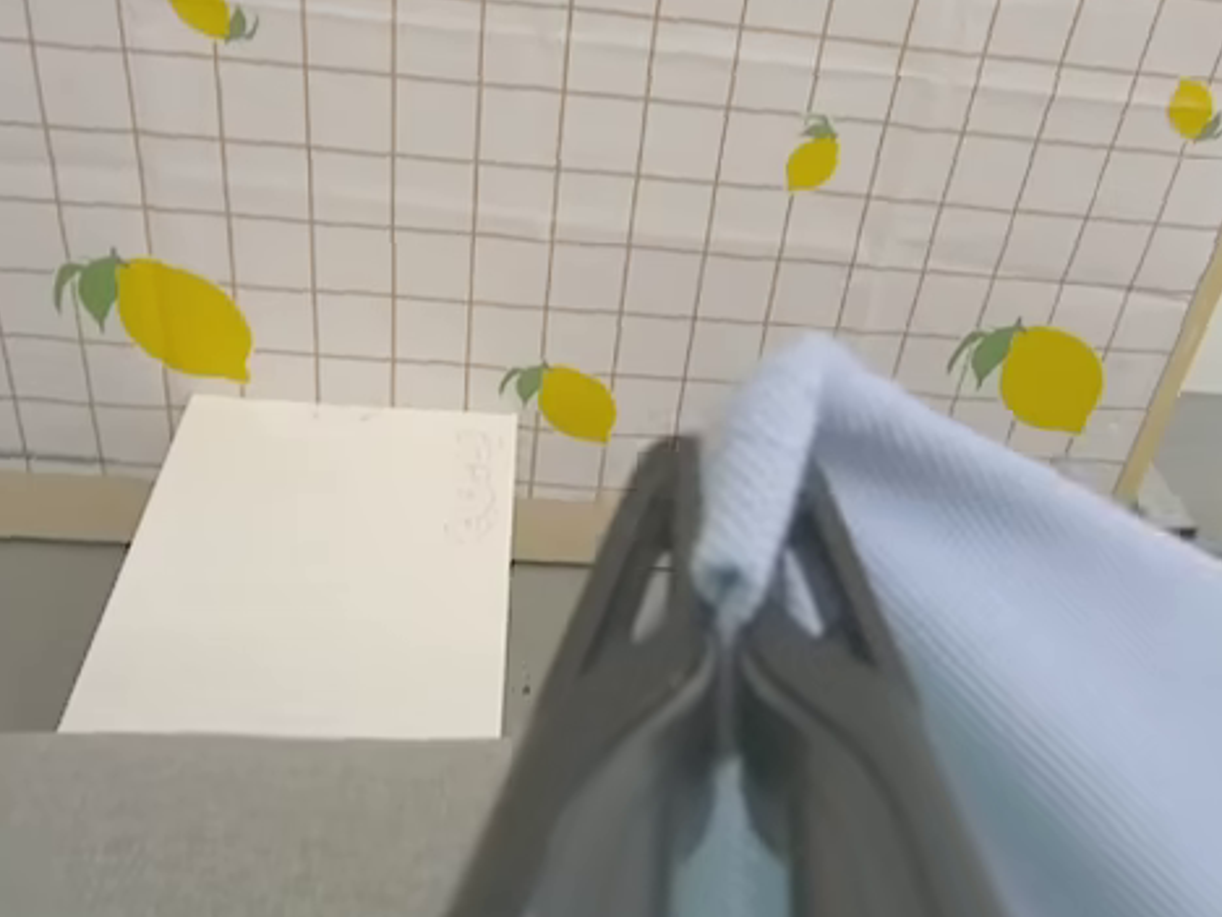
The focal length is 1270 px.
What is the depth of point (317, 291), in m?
0.82
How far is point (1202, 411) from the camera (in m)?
1.31
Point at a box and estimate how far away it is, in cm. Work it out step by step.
Location: (301, 576)
Edge pixels: (124, 562), (507, 581)
Apparent size = sqrt((507 - 124)^2 + (581 - 562)^2) = 383 px
Physical size: about 22.3 cm
Distance from the camera = focal length * physical size / apparent size = 1270 * 22.3 / 383 = 73.9 cm
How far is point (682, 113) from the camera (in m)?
0.77
